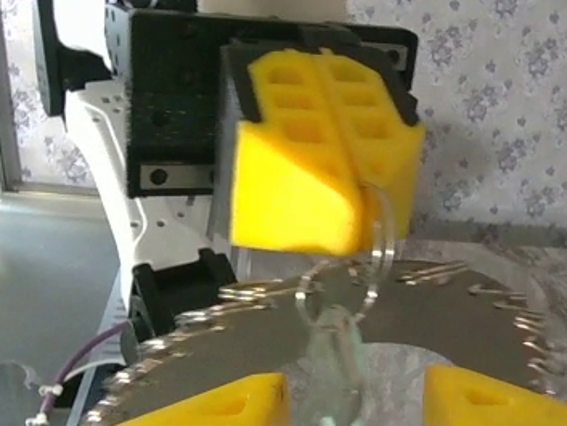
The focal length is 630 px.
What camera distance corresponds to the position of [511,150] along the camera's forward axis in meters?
0.750

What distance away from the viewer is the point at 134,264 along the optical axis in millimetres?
456

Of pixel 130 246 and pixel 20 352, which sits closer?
pixel 130 246

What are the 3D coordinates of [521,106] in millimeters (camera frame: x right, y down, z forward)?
(283, -126, 715)

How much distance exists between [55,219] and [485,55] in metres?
0.515

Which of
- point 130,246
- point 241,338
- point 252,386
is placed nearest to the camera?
point 252,386

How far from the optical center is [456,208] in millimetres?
800

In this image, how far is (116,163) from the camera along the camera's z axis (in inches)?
19.53

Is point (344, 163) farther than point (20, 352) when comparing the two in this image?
No

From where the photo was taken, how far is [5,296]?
622 millimetres

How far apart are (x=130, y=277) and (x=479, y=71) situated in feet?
1.480

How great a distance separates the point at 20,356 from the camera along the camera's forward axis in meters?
0.566

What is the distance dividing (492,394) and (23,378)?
53.5 cm

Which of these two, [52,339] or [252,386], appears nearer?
[252,386]

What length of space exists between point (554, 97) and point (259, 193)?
65.8 cm

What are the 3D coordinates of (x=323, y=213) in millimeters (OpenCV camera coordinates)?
(9, 0, 144)

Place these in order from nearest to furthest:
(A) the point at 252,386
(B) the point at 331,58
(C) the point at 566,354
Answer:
1. (A) the point at 252,386
2. (B) the point at 331,58
3. (C) the point at 566,354

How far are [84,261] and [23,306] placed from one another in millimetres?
79

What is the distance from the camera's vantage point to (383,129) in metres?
0.163

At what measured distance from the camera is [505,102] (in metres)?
0.712

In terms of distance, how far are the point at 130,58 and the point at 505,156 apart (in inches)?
25.59

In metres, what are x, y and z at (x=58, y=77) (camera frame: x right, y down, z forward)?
(-0.185, -0.112, 0.532)

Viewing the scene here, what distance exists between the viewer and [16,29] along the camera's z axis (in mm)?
676
